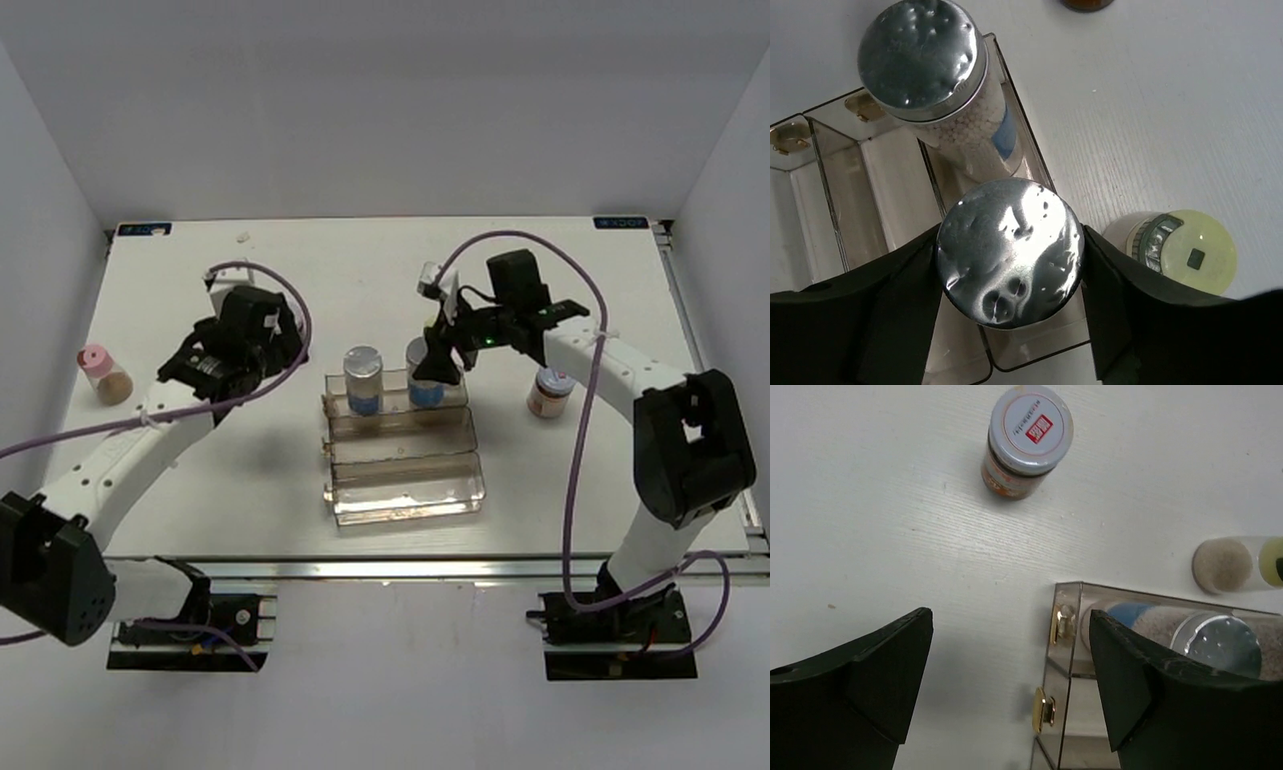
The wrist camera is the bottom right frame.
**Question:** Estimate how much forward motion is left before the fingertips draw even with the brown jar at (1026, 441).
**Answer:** 13.7 centimeters

